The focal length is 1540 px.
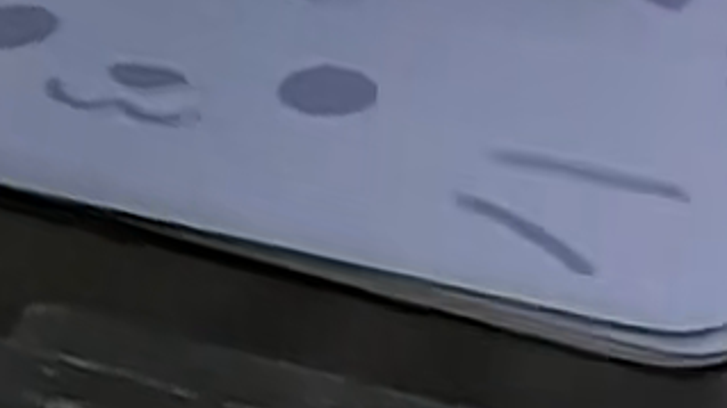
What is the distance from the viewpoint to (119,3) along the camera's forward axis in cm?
138.9

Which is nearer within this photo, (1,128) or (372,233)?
(372,233)

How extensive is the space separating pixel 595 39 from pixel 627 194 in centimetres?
19.2

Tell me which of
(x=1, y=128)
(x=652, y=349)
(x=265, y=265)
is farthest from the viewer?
(x=1, y=128)

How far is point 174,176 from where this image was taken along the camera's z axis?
99.5 centimetres

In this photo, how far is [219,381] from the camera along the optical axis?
0.827 metres

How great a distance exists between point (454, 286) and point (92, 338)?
20.9cm

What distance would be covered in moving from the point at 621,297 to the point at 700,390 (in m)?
0.069

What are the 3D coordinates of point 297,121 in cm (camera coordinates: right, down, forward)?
(-4.5, -5.6, 104.9)

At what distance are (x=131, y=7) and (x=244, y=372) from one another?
631 mm

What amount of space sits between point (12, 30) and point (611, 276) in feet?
1.693

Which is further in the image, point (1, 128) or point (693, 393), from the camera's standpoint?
point (1, 128)

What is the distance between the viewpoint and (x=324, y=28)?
1.189 metres

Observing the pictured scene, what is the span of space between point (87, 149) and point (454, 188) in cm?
25.7

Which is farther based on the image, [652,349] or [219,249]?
[219,249]

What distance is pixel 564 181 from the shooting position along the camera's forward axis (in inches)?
39.44

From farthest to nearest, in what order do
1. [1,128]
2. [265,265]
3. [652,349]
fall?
1. [1,128]
2. [265,265]
3. [652,349]

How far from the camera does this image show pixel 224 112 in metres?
1.049

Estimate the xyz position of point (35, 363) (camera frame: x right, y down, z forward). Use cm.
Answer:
(-17.9, 8.7, 84.3)

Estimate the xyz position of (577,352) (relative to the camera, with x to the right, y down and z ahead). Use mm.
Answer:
(123, 85, 880)

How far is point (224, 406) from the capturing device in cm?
81.0

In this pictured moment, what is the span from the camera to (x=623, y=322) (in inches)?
34.00

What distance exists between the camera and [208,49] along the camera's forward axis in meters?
1.206
